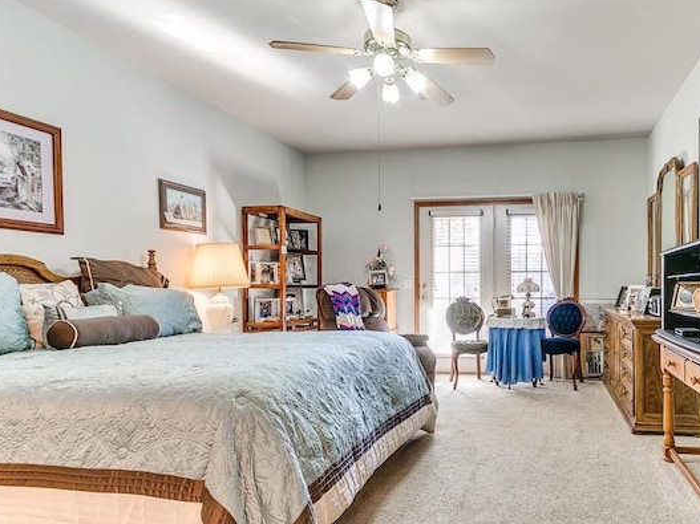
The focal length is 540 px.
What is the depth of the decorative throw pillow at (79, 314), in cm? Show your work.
Edge pixels: (42, 341), (115, 306)
Real size ~ 41.1 cm
Size in the image = sqrt((115 - 42)**2 + (341 - 306)**2) = 81 px
Depth = focal length * real size / size in the image = 540 * 41.1 / 81 = 274.0 cm
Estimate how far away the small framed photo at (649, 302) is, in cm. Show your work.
Edge pixels: (648, 286), (648, 314)
Real size ~ 24.2 cm
Size in the image = 314 - 286 = 28 px
Depth = focal length * real size / size in the image = 540 * 24.2 / 28 = 466.7 cm
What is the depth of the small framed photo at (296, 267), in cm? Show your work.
Edge pixels: (295, 254), (297, 283)
Real size ~ 32.4 cm
Size in the image = sqrt((297 - 295)**2 + (283 - 254)**2) = 29 px
Depth = focal length * real size / size in the image = 540 * 32.4 / 29 = 603.3 cm
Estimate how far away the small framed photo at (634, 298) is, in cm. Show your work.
Edge pixels: (636, 284), (631, 311)
Real size ~ 26.8 cm
Size in the image = sqrt((636 - 631)**2 + (311 - 284)**2) = 27 px
Depth = focal length * real size / size in the image = 540 * 26.8 / 27 = 536.0 cm
